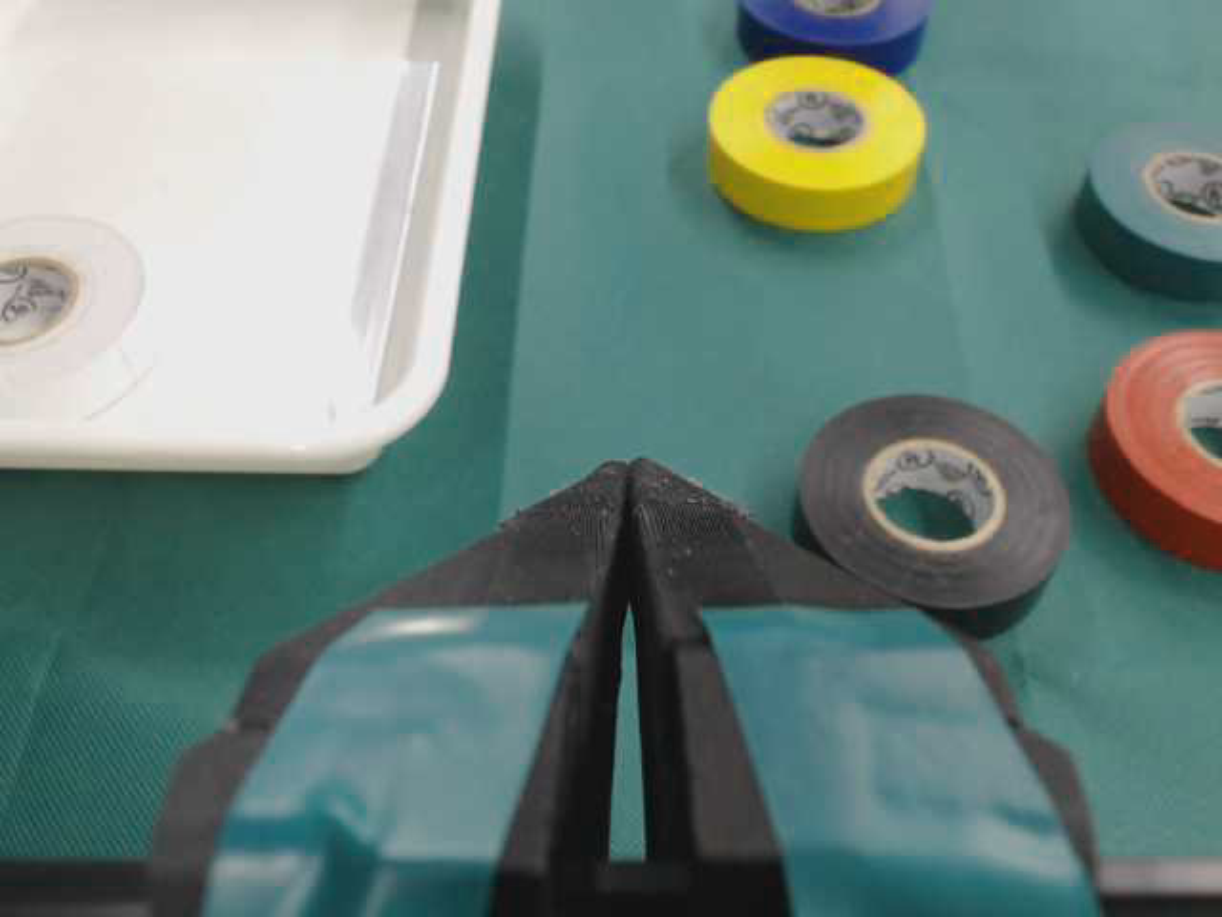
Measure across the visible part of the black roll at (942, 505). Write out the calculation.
Real span ≈ 6.8 cm
Endpoints: (814, 441), (1057, 562)
Span in pixels = √((1057 - 814)² + (562 - 441)²) = 271 px
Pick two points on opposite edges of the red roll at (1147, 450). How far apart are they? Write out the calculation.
Real span ≈ 3.0 cm
Endpoints: (1089, 450), (1205, 450)
Span in pixels = 1205 - 1089 = 116 px
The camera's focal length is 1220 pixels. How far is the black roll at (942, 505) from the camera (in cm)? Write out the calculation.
Depth = focal length · real span / span in pixels = 1220 · 6.8 / 271 = 30.6 cm
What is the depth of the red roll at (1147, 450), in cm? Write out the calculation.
Depth = focal length · real span / span in pixels = 1220 · 3.0 / 116 = 31.6 cm
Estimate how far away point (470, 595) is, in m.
0.100
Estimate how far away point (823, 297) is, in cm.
38.9
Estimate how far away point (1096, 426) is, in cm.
34.2
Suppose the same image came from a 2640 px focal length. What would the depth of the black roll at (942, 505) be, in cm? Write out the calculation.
Depth = focal length · real span / span in pixels = 2640 · 6.8 / 271 = 66.2 cm
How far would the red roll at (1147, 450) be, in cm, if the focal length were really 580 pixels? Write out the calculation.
Depth = focal length · real span / span in pixels = 580 · 3.0 / 116 = 15.0 cm
